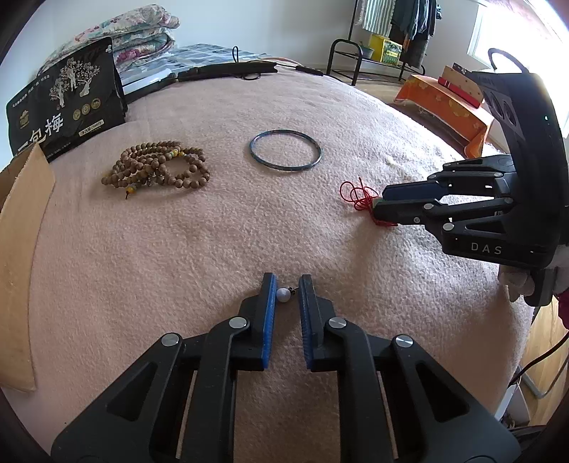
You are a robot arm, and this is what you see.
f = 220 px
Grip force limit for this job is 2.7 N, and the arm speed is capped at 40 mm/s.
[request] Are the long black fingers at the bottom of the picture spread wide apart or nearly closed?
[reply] They are nearly closed, with a small item between their tips.
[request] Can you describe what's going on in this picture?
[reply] Black gripper fingers hold a tiny silvery piece with a pale bead over a cloth-covered surface, with a dark ring, a brown braided band and a red stringy item lying around and another black gripper on the right.
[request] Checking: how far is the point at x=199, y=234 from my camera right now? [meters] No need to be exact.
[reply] The point at x=199, y=234 appears at a camera distance of 0.14 m.
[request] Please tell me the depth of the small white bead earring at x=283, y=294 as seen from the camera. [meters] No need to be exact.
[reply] Measured from the camera, the small white bead earring at x=283, y=294 is 0.12 m away.
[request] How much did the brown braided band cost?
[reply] Can't tell from the photo.
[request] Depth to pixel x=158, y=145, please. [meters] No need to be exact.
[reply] Pixel x=158, y=145 appears at a camera distance of 0.19 m.
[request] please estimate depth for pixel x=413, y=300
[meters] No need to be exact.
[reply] The range from the camera to pixel x=413, y=300 is 0.12 m.
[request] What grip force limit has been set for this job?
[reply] The grip force limit is set to 2.7 N.
